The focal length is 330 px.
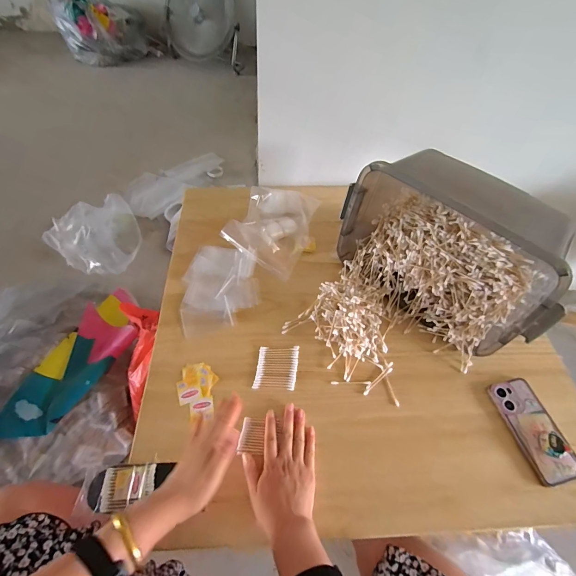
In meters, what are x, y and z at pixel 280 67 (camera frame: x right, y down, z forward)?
(-0.016, -0.466, 0.705)

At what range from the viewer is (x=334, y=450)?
0.535 metres

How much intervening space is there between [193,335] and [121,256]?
0.898 meters

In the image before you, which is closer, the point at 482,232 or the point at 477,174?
the point at 477,174

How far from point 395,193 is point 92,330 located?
3.107 feet

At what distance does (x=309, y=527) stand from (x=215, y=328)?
0.366 meters

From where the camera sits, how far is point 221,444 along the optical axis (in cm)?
43.4

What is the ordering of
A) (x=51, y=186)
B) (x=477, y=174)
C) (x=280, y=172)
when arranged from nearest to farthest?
(x=477, y=174), (x=280, y=172), (x=51, y=186)

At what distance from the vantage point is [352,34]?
27.44 inches

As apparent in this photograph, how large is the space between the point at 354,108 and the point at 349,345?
549mm

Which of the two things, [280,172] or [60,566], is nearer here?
[60,566]

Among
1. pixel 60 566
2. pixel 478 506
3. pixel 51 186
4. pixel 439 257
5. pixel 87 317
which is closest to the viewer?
pixel 60 566

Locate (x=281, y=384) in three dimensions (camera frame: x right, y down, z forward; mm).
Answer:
(-11, 171, 590)

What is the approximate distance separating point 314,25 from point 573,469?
0.918 m

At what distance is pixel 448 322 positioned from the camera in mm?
645

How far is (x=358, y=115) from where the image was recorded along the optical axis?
0.788 metres

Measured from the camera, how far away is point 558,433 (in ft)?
1.846

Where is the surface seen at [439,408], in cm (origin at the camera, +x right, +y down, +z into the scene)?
(26.7, 21.3, 58.7)

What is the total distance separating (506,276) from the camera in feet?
1.995

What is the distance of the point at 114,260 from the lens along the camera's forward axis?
4.397ft

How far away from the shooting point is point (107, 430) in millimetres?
926

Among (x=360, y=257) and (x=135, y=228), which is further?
(x=135, y=228)

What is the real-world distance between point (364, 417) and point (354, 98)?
684mm
